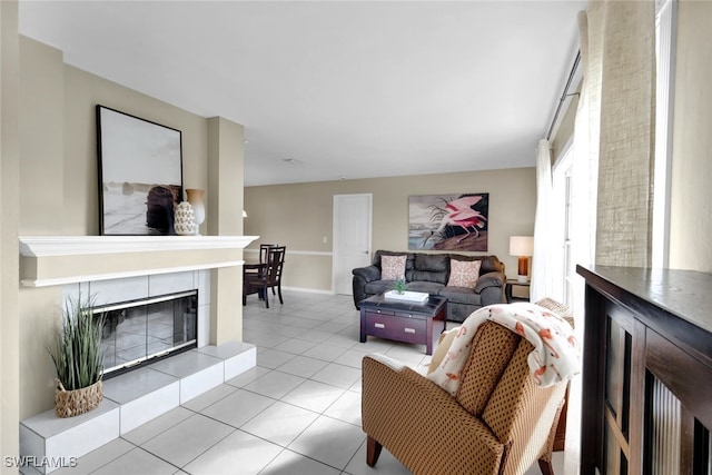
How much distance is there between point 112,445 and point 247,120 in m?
2.65

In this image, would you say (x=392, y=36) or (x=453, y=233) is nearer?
(x=392, y=36)

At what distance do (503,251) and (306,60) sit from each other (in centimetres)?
432

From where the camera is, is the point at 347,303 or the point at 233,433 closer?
the point at 233,433

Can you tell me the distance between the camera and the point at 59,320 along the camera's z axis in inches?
75.2

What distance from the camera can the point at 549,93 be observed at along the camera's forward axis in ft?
7.70

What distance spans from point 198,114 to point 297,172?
9.00 feet

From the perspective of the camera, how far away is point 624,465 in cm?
66

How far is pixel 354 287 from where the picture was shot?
505 centimetres

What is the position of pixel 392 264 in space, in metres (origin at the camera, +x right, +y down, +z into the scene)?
(0.61, 0.45, 5.34)

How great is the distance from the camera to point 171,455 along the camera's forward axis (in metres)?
1.76

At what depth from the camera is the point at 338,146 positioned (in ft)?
12.7

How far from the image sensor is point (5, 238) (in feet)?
4.54

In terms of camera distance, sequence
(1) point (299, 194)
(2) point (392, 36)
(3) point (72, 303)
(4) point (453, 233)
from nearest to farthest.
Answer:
(2) point (392, 36)
(3) point (72, 303)
(4) point (453, 233)
(1) point (299, 194)

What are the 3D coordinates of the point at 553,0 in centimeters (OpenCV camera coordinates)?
(90, -108, 144)

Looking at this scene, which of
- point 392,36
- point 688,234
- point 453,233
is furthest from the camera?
point 453,233

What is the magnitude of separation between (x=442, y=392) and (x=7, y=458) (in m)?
2.00

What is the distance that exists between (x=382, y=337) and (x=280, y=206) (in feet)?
13.8

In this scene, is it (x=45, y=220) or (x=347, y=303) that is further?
(x=347, y=303)

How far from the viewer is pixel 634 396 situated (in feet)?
1.97

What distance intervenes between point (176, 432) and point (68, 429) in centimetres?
54

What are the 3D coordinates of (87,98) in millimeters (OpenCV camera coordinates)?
(-1836, -950, 2150)

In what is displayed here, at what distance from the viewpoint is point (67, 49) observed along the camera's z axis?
1880 mm
